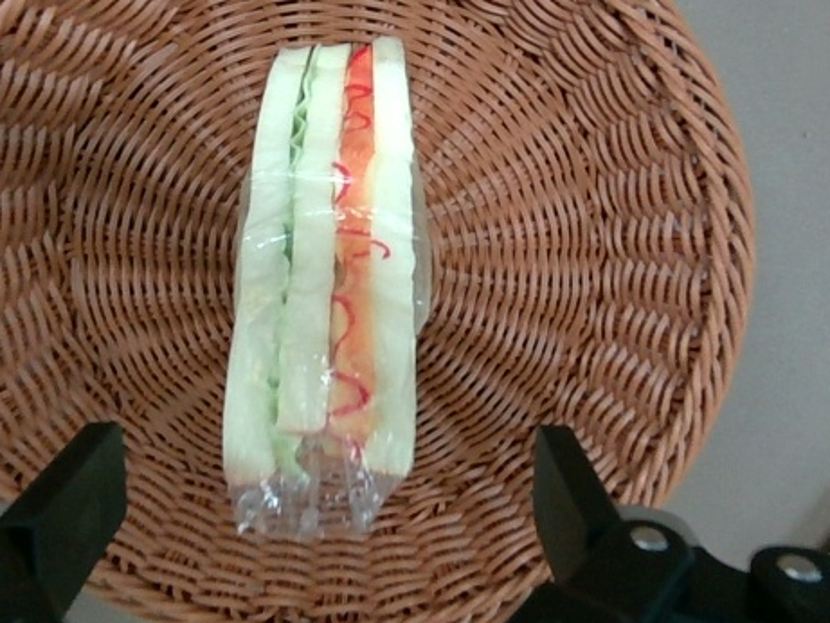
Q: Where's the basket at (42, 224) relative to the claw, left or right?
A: Left for the basket at (42, 224).
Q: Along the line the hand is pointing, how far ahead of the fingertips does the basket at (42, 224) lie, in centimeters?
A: Approximately 11.5 cm.
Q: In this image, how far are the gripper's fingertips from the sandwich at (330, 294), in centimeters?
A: roughly 3.9 cm
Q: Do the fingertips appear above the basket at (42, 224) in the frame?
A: No.
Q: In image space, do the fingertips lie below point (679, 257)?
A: Yes.
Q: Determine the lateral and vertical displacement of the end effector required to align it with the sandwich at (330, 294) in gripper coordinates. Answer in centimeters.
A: Go 0.3 cm to the left and 2.6 cm up.
